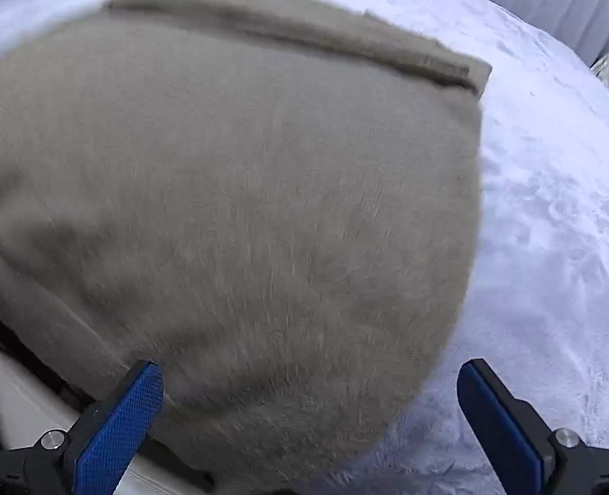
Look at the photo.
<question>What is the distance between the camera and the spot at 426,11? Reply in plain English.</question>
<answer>It's roughly 53.8 centimetres from the lens.</answer>
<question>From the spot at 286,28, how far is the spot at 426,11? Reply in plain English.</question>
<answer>About 46.4 centimetres apart.</answer>
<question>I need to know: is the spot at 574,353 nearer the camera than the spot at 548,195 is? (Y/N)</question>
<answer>Y</answer>
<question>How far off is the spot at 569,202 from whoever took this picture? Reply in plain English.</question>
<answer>Approximately 20.9 centimetres.</answer>
